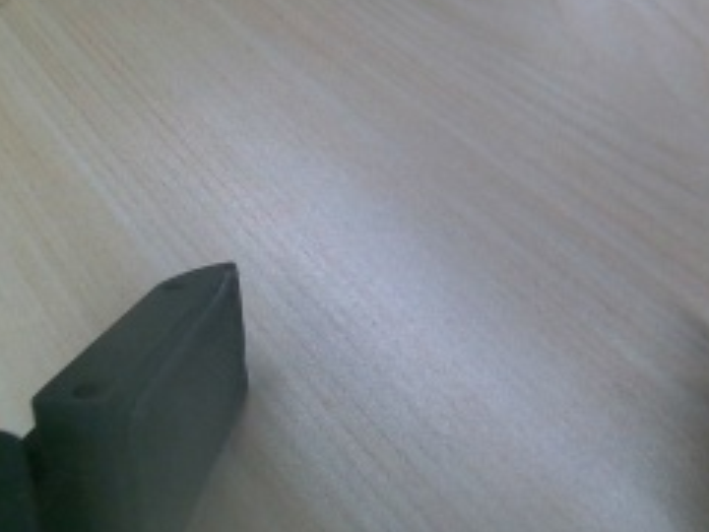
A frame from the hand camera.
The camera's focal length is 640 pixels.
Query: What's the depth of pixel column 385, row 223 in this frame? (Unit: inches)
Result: 4.7
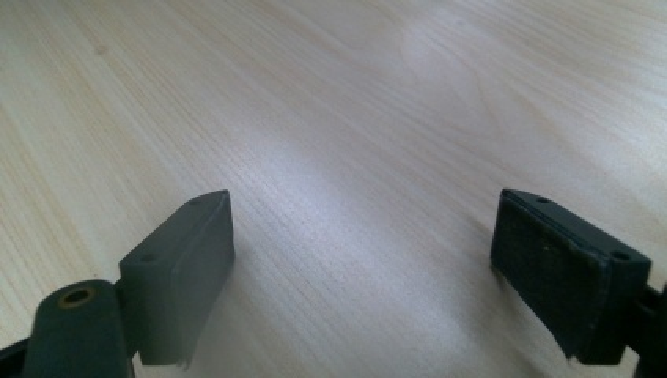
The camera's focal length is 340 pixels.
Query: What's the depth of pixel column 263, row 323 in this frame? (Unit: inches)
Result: 3.7
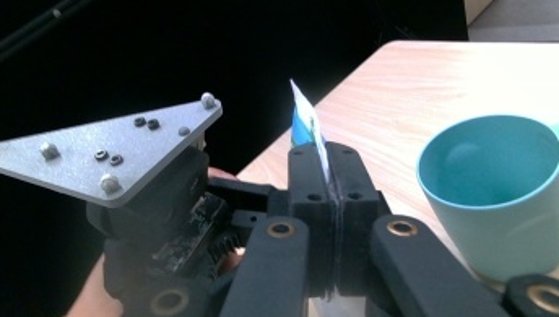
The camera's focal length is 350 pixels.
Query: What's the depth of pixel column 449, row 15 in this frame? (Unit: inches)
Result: 54.3
